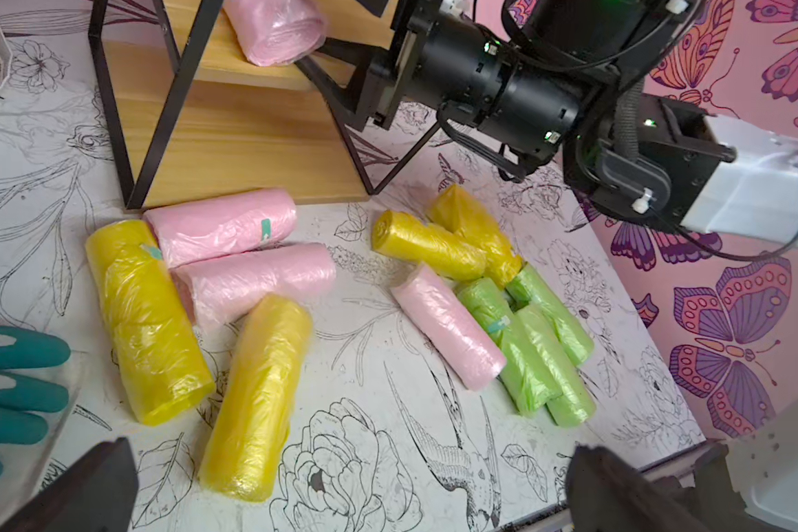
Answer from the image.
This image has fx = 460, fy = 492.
Comparing the gripper with the labelled pink roll at 227,283, is the gripper the one farther to the right?
A. No
B. Yes
-> B
Centring the yellow roll at 241,462 horizontally in the frame: does it need to travel right or left?
A. left
B. right
-> B
Pick down or up: on screen, which way is the yellow roll at 241,462 from the labelled pink roll at 227,283?
A. down
B. up
-> A
